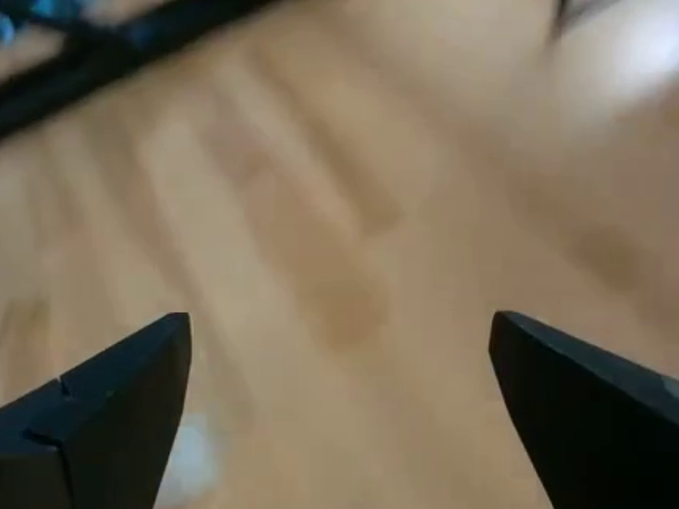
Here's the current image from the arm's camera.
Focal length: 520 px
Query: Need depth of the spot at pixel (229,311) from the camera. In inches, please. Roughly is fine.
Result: 11 in.
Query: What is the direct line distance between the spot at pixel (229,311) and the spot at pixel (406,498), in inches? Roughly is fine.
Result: 5 in.
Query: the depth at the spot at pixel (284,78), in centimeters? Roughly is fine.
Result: 40 cm.
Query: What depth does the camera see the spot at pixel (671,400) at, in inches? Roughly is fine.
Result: 3 in.
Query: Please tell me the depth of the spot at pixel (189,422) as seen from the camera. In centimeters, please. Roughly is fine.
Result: 25 cm.
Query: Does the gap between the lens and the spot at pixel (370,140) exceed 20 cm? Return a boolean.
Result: True
